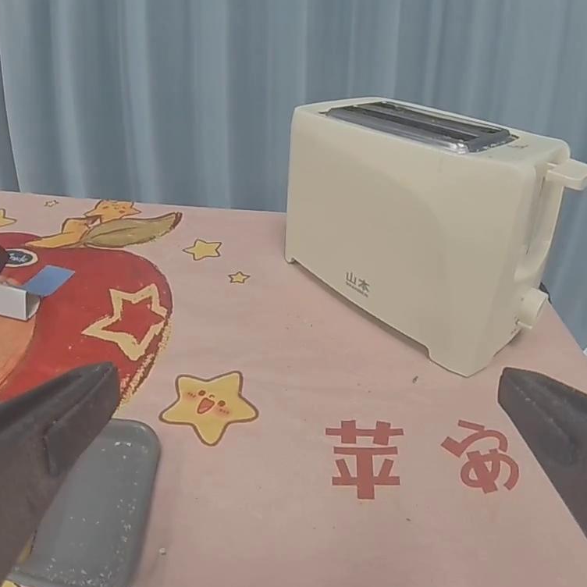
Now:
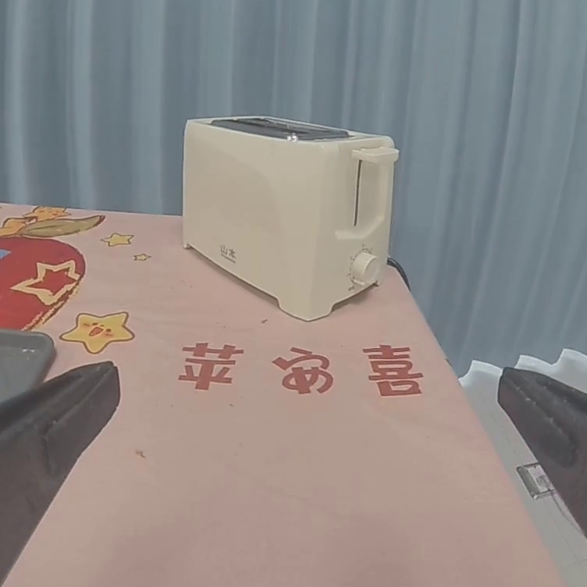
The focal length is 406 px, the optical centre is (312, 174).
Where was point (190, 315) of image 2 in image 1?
[322, 374]
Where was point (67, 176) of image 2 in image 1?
[126, 154]
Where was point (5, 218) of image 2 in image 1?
[63, 218]
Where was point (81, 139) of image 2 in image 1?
[139, 111]
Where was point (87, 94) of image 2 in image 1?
[144, 62]
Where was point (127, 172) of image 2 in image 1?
[191, 147]
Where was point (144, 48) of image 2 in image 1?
[205, 10]
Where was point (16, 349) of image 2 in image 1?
[106, 442]
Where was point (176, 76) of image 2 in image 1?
[243, 40]
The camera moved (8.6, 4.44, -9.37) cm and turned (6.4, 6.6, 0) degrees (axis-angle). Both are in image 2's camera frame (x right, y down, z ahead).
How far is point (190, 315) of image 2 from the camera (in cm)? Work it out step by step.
Same point in image 1: (322, 374)
Lens distortion: too large to triangulate
Depth by eye ≈ 34.5 cm
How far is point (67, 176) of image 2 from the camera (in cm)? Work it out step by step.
Same point in image 1: (126, 154)
Lens distortion: too large to triangulate
Depth by eye ≈ 107.8 cm
